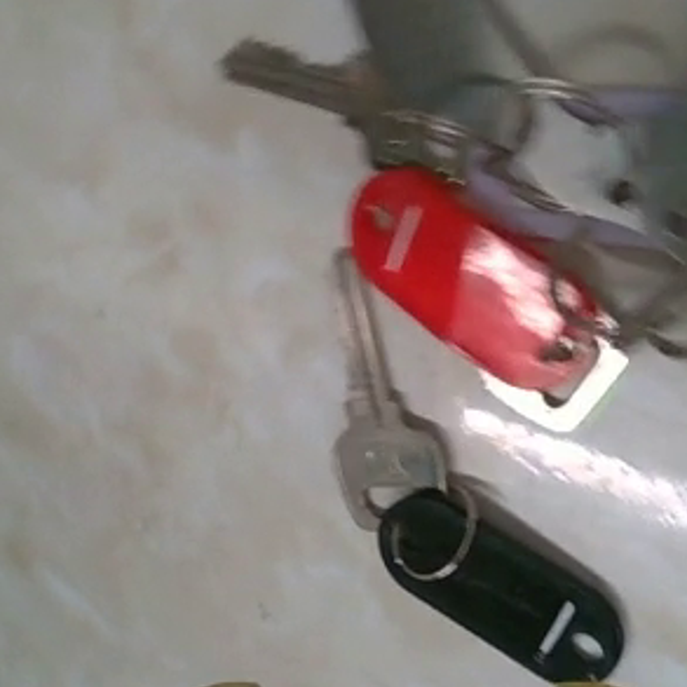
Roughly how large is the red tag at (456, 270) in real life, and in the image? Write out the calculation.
Actual size ≈ 4.8 cm
Edge pixels: (358, 195), (584, 370)
Size in the image = √((584 − 358)² + (370 − 195)²) = 286 px
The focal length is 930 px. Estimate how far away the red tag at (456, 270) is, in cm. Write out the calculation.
Distance from the camera = focal length × actual size ÷ size in the image = 930 × 4.8 ÷ 286 = 15.6 cm
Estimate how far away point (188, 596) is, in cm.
21.1
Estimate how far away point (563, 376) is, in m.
0.150
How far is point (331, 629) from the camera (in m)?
0.191
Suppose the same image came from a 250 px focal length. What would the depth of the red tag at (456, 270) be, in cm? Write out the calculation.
Distance from the camera = focal length × actual size ÷ size in the image = 250 × 4.8 ÷ 286 = 4.2 cm
